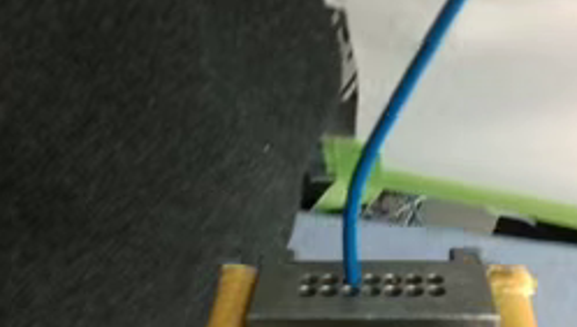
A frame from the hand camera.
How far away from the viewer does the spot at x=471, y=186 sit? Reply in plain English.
The z-distance from the camera to the spot at x=471, y=186 is 0.614 m.

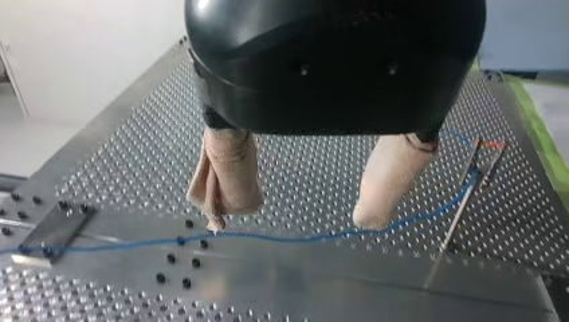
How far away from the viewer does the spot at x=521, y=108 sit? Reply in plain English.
The z-distance from the camera to the spot at x=521, y=108 is 0.869 m.

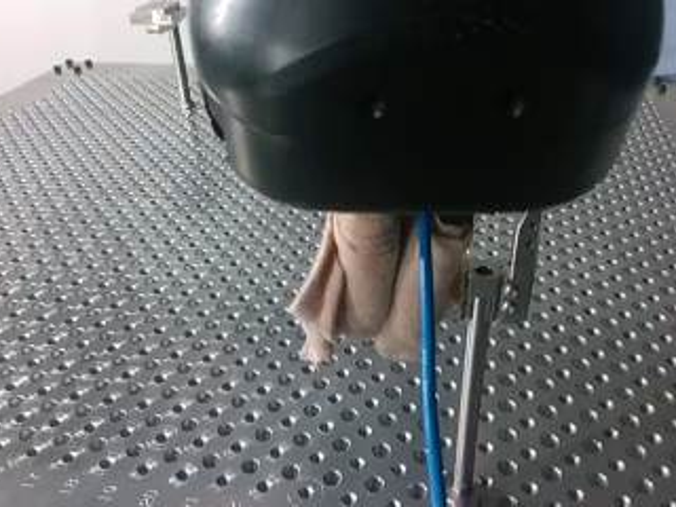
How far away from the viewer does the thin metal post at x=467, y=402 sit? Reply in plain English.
The z-distance from the camera to the thin metal post at x=467, y=402 is 0.250 m.

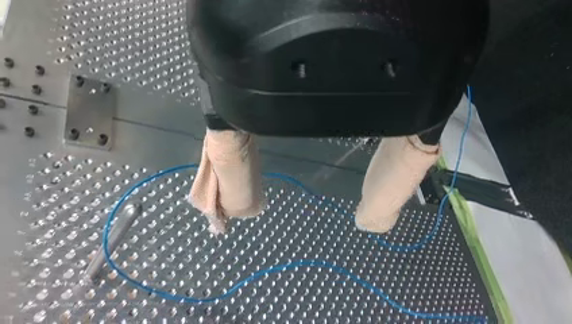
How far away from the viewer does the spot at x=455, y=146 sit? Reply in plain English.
The z-distance from the camera to the spot at x=455, y=146 is 1.014 m.

